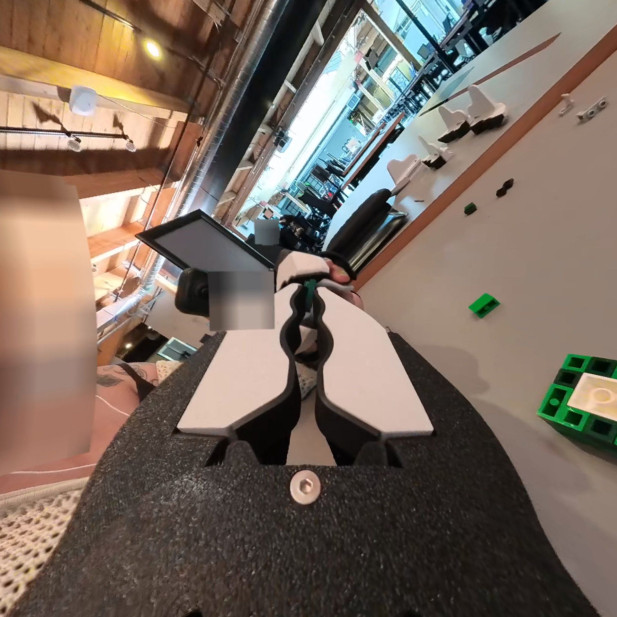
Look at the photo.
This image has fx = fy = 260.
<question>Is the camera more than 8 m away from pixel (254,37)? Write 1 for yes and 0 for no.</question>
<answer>0</answer>
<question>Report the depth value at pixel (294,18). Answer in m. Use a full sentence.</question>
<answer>Seen from the camera, pixel (294,18) lies at a depth of 3.65 m.</answer>
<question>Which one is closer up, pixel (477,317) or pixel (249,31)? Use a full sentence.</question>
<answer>Depth-wise, of pixel (477,317) and pixel (249,31), the nearer is pixel (477,317).</answer>
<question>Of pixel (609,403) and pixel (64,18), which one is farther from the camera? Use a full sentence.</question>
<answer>Between pixel (64,18) and pixel (609,403), the object deeper in the scene is pixel (64,18).</answer>
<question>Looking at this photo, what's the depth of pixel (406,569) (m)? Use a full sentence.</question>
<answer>The camera sees pixel (406,569) at a depth of 0.04 m.</answer>
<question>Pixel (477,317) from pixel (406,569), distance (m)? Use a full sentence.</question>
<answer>Measured in 3D, the distance from pixel (477,317) to pixel (406,569) is 0.19 m.</answer>
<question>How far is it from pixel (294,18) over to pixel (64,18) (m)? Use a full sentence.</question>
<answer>The distance from pixel (294,18) to pixel (64,18) is 2.85 m.</answer>
